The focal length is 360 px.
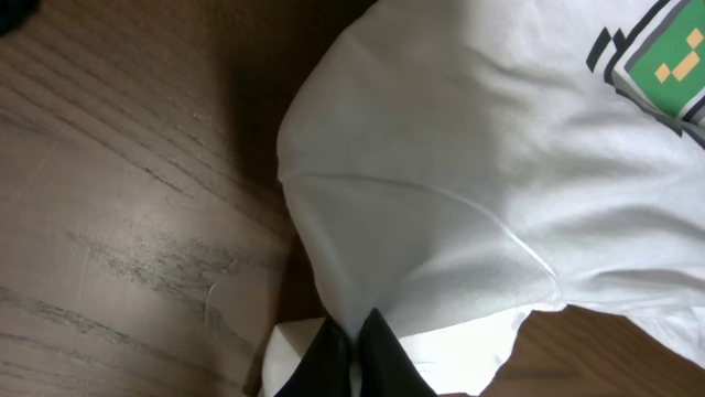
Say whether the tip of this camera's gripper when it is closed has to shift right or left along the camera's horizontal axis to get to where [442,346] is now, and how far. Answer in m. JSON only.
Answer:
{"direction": "right", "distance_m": 0.053}

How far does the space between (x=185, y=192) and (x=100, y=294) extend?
0.059 metres

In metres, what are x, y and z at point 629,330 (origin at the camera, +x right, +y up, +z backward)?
(0.223, -0.106, -0.287)

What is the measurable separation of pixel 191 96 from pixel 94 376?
0.138m

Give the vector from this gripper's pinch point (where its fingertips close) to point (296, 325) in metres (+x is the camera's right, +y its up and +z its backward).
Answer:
(-0.030, -0.034, -0.095)

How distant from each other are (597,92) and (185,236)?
24.2cm

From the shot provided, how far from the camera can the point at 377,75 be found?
0.174 metres

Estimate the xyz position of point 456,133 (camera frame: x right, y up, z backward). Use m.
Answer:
(0.055, 0.035, -0.192)

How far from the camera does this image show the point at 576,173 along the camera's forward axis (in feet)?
0.713

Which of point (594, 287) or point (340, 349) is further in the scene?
point (594, 287)

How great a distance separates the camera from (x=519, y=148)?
0.670 ft

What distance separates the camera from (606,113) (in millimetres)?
216

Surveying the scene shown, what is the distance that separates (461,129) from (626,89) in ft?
0.383

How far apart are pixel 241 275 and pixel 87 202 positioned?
72mm

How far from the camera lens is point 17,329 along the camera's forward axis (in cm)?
15.1

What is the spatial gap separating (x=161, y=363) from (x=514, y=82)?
0.766ft

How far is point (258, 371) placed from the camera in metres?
0.192

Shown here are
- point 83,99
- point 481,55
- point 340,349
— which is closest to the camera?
point 340,349

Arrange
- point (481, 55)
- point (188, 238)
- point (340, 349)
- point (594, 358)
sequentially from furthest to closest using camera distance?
1. point (594, 358)
2. point (481, 55)
3. point (188, 238)
4. point (340, 349)

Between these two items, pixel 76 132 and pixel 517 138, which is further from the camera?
pixel 517 138

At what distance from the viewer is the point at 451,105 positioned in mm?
188

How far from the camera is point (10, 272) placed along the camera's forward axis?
0.474 feet

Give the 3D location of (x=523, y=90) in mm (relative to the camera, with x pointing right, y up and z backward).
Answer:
(94, 60, -197)

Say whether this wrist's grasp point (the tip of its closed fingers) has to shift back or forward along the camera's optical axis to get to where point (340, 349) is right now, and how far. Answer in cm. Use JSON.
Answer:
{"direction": "back", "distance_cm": 2.4}

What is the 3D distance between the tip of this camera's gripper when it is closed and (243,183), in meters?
0.094

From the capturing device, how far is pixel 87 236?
15.0cm

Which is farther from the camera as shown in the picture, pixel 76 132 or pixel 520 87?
pixel 520 87
